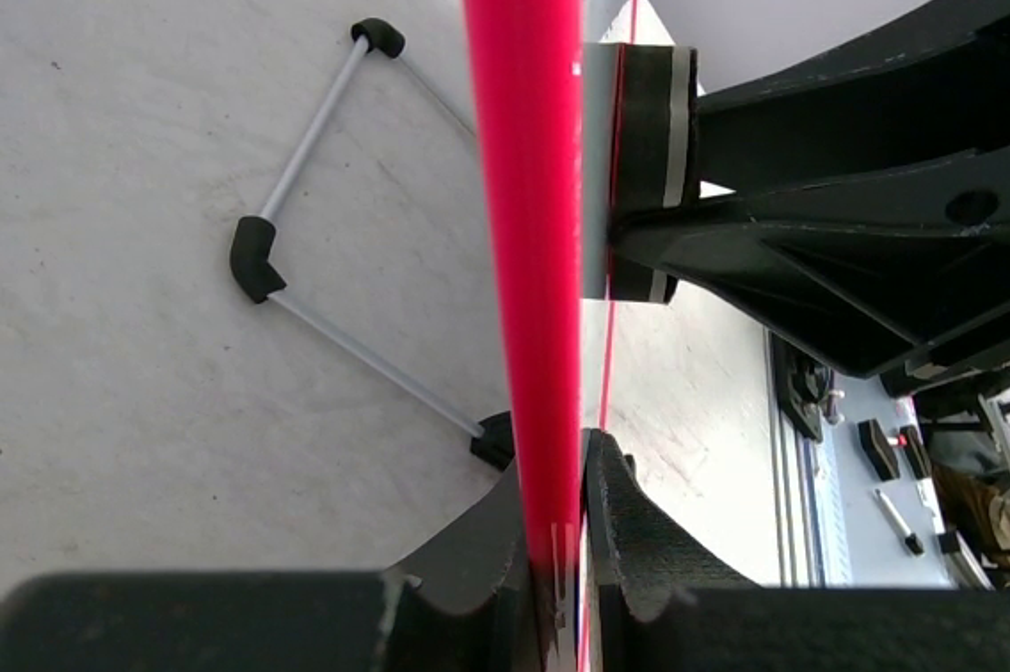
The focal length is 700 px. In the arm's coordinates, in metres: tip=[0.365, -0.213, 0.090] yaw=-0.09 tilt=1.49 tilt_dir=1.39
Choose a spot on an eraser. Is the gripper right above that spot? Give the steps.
Eraser: pixel (649, 130)
Spot straight below the gripper: (334, 536)
Error right in the picture ≈ -0.013 m (measured in the arm's xy plane; from this camera angle, the point appears right of the landing spot)
Error up in the picture ≈ 0.063 m
Picture right, in the arm's axes = (cos(yaw), sin(yaw)) = (cos(-0.09), sin(-0.09)) = (0.996, -0.090)
Picture up, in the arm's axes = (-sin(yaw), cos(yaw)) = (0.090, 0.996)
Move = error right × picture right + error up × picture up = -0.013 × (0.996, -0.090) + 0.063 × (0.090, 0.996) = (-0.007, 0.064) m
Goal = tip + move = (0.365, -0.213) + (-0.007, 0.064) = (0.358, -0.149) m
Distance to move = √((-0.007)² + 0.064²) = 0.064 m
Lined up (within 0.02 m)? 0.064 ≥ 0.02, so no
